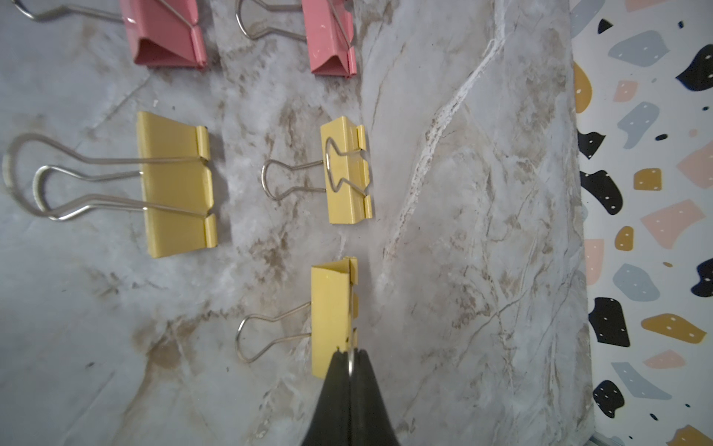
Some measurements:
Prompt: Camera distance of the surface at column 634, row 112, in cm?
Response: 25.1 cm

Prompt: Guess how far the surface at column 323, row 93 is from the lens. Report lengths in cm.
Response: 14.1 cm

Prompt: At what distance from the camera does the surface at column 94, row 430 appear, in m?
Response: 0.104 m

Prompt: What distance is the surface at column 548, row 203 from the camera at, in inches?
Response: 9.5 in

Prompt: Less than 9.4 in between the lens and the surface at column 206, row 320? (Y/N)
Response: Y

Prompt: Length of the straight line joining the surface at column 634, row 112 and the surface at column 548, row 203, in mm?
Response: 128 mm

